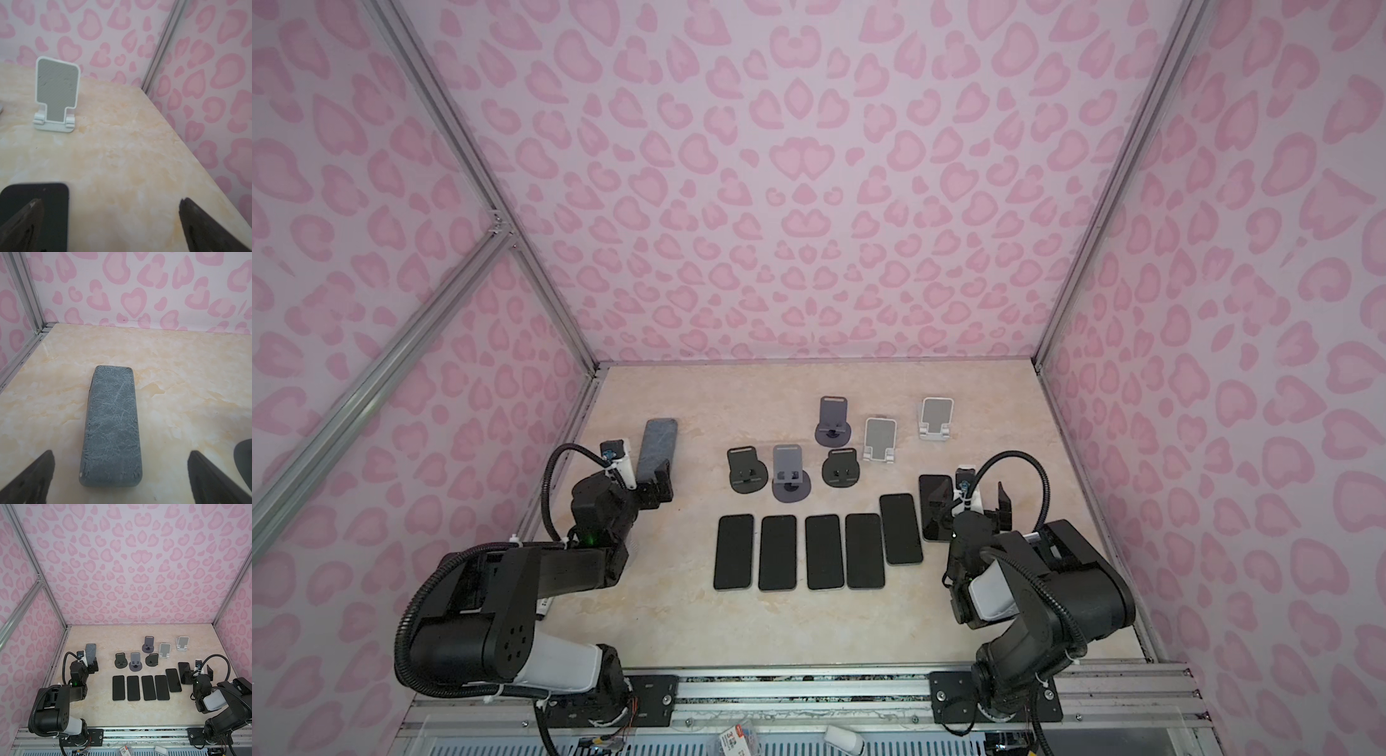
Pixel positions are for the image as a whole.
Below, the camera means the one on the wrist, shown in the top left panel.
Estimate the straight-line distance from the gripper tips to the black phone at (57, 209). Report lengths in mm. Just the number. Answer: 87
